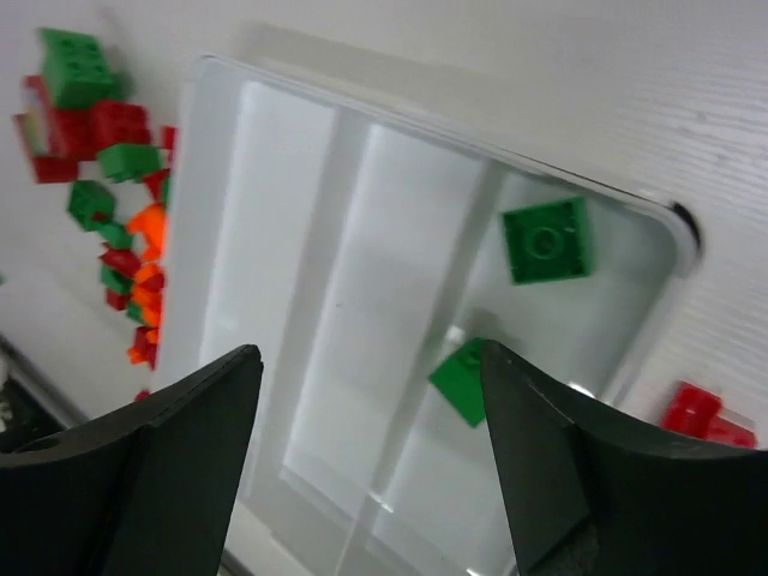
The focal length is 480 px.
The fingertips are 10.9cm off the tabletop.
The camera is 22.8cm above the tabletop.
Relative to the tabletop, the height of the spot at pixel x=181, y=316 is 2.5cm.
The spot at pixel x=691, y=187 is 0.0cm above the tabletop.
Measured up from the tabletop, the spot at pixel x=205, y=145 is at 2.7cm.
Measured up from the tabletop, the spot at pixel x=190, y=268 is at 2.4cm.
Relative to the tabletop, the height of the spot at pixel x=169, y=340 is 3.2cm.
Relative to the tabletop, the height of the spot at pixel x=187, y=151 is 3.8cm.
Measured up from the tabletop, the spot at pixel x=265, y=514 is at 3.3cm.
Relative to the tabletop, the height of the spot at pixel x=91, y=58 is 3.3cm.
